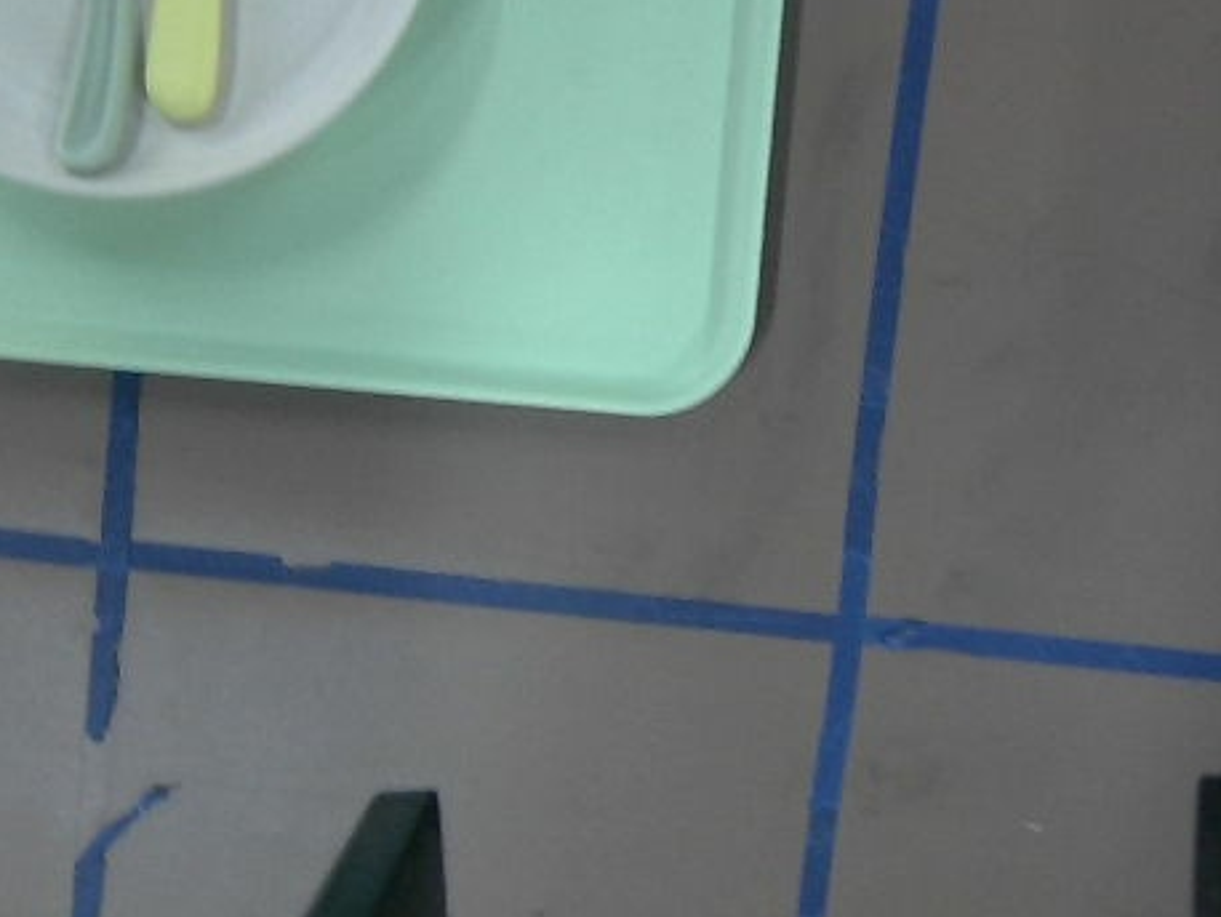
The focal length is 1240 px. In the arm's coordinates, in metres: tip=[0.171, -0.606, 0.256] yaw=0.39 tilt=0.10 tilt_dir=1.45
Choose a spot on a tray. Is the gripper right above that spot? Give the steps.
Tray: at (529, 217)
Going straight down, the gripper lands at: (726, 528)
Offset right in the picture ≈ -0.061 m
Offset up in the picture ≈ 0.104 m
Picture right, in the arm's axes = (cos(yaw), sin(yaw)) = (cos(0.39), sin(0.39)) = (0.925, 0.380)
Picture up, in the arm's axes = (-sin(yaw), cos(yaw)) = (-0.380, 0.925)
Move = offset right × picture right + offset up × picture up = -0.061 × (0.925, 0.380) + 0.104 × (-0.380, 0.925) = (-0.096, 0.073) m
New position = tip + move = (0.171, -0.606) + (-0.096, 0.073) = (0.075, -0.533) m
Length of the move = √((-0.096)² + 0.073²) = 0.121 m
Lined up (within 0.02 m)? 0.121 ≥ 0.02, so no
